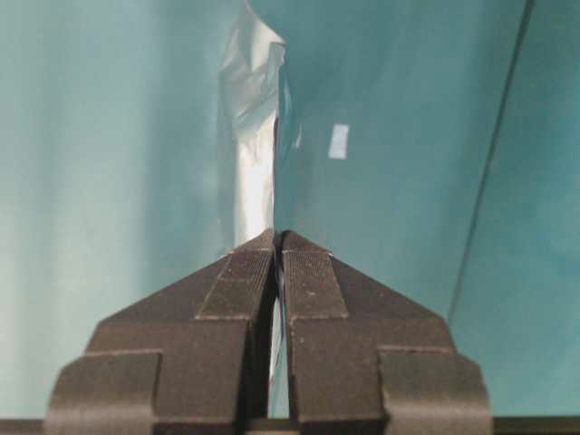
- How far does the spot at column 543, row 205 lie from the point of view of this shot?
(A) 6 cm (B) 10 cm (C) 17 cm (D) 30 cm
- (D)
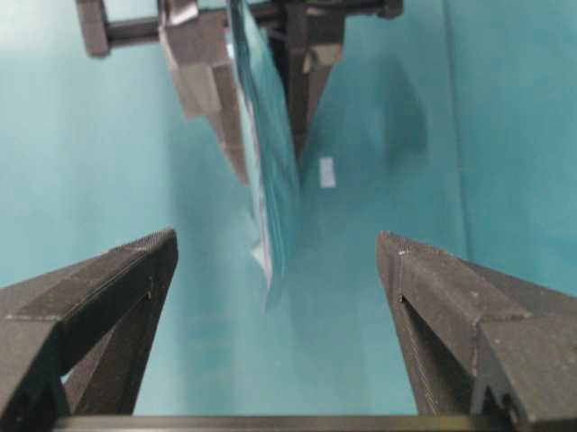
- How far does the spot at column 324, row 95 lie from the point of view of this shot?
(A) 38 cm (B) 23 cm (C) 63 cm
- (A)
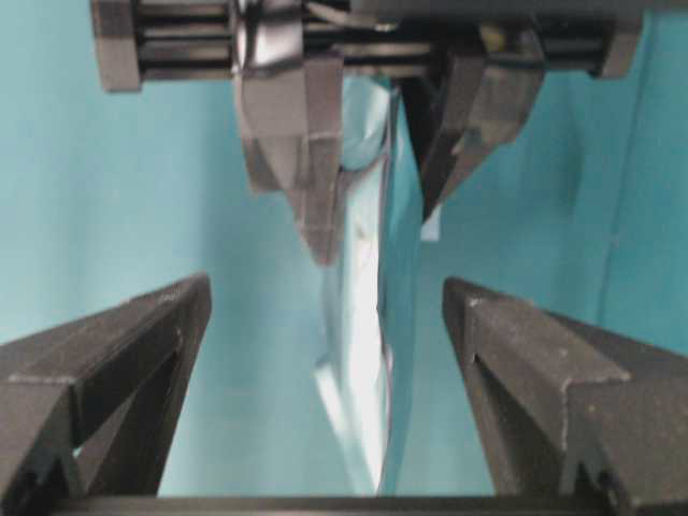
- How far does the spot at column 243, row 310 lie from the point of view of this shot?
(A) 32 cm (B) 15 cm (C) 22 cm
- (A)
